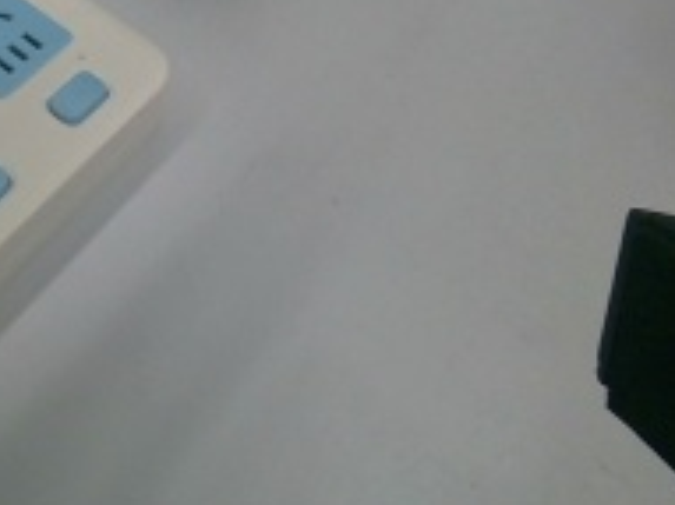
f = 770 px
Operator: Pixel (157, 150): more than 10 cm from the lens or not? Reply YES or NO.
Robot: YES
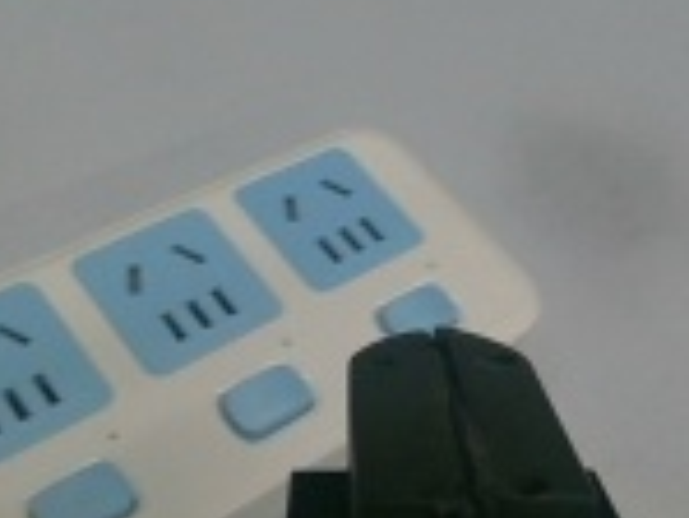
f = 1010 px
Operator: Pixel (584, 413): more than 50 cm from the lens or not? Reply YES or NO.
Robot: NO
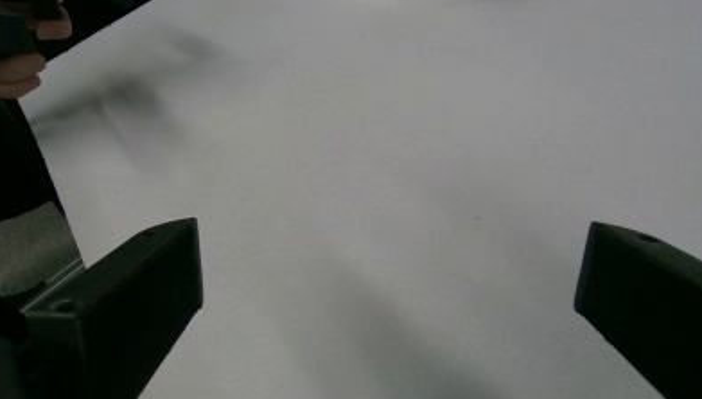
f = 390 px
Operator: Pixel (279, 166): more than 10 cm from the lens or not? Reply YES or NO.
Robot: YES
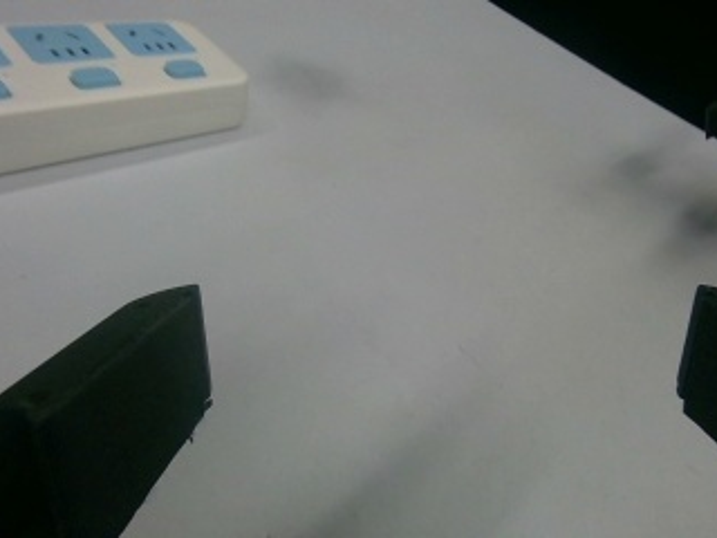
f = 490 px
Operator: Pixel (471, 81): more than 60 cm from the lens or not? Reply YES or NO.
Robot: NO
